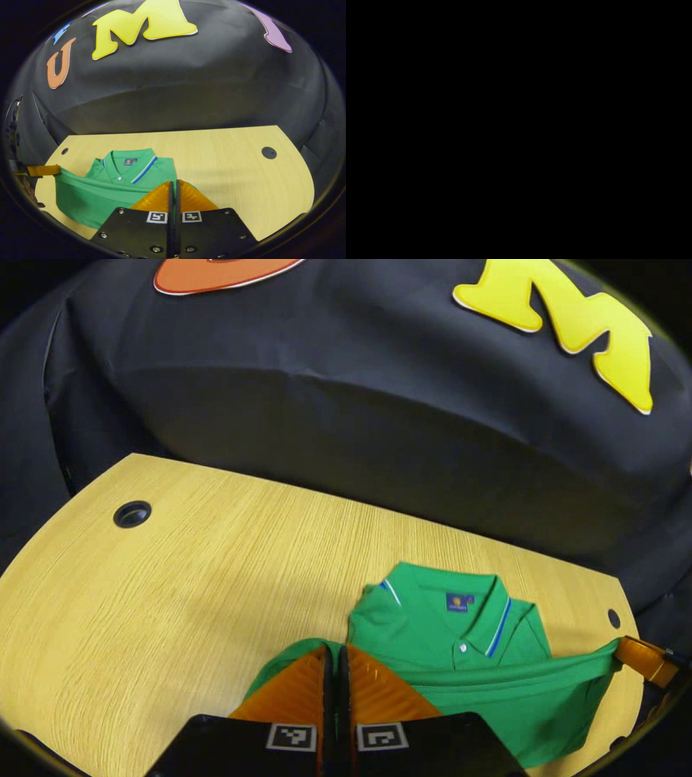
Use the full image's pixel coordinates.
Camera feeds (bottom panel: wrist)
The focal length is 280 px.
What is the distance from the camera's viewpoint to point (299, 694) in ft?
0.29

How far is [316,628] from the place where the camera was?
0.23 metres

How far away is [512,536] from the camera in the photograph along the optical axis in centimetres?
39.9

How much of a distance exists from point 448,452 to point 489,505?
114 mm

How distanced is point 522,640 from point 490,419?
294 mm

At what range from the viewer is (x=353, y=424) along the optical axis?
32.2 cm

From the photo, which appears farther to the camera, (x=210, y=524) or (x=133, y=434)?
(x=133, y=434)

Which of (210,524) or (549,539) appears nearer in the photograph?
(210,524)

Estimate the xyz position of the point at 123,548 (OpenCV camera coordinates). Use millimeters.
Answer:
(-252, 33, 239)

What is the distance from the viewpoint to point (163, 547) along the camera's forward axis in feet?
0.85

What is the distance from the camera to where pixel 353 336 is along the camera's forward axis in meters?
0.25

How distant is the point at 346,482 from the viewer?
387 mm

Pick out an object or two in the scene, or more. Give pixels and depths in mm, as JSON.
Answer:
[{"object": "wooden table", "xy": [175, 593], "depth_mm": 219}, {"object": "green polo shirt", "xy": [451, 629], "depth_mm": 249}]

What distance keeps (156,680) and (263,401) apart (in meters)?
0.36

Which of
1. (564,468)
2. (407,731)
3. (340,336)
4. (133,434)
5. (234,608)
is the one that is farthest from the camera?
(133,434)

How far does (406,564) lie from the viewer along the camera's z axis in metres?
0.30

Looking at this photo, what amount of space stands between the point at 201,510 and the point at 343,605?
0.726ft

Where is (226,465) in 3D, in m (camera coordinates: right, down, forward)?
(-0.186, -0.096, 0.399)
